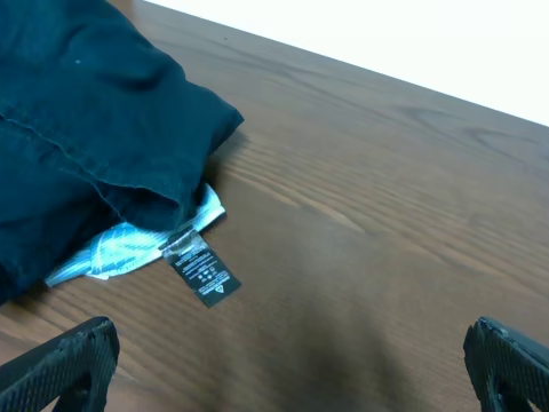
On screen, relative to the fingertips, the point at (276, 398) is lower.
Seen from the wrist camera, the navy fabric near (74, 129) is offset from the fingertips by 5.2 in to the left.
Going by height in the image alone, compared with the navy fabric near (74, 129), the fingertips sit lower.
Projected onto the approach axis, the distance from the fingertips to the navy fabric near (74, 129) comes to 5.8 in.
